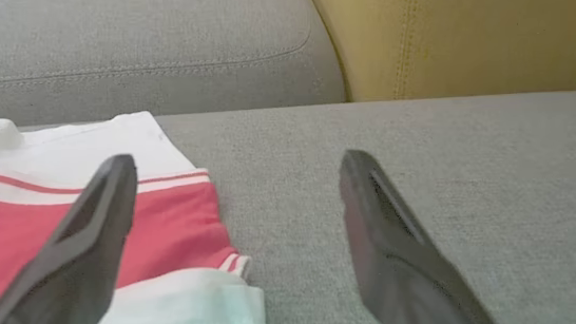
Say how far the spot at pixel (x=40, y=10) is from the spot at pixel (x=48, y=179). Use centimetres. 34.2 centimetres
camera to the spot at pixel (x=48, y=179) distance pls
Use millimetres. About 259 millimetres.
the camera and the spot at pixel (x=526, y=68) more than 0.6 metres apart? No.
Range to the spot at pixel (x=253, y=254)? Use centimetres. It's about 21.7 centimetres away.
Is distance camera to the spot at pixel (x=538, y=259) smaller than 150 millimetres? No.
